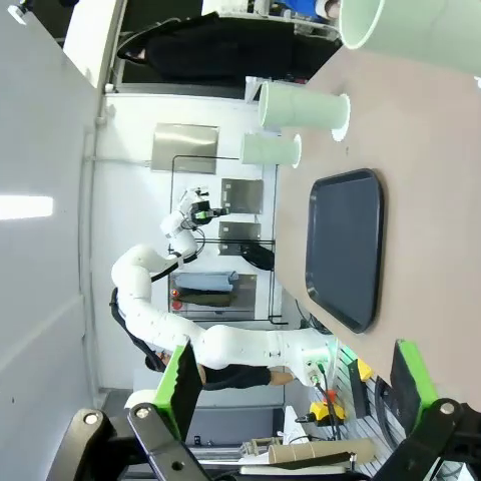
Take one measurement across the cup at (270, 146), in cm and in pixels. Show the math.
True span ≈ 7.2 cm
Edge pixels: (270, 163), (271, 137)
Span in the image = √((271 − 270)² + (163 − 137)²) = 26 px
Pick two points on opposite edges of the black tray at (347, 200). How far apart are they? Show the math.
True span ≈ 26.5 cm
Edge pixels: (340, 321), (348, 173)
Span in the image = √((348 − 340)² + (321 − 173)²) = 148 px
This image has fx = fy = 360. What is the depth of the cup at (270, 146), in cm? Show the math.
Depth = focal length × true span ÷ span in the image = 360 × 7.2 ÷ 26 = 99.7 cm
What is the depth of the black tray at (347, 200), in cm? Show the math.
Depth = focal length × true span ÷ span in the image = 360 × 26.5 ÷ 148 = 64.5 cm
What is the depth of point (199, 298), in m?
4.282
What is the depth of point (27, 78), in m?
2.042
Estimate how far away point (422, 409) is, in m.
0.094
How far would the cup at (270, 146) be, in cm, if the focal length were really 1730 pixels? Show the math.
Depth = focal length × true span ÷ span in the image = 1730 × 7.2 ÷ 26 = 479.1 cm
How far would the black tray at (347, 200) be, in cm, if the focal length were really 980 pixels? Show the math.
Depth = focal length × true span ÷ span in the image = 980 × 26.5 ÷ 148 = 175.5 cm
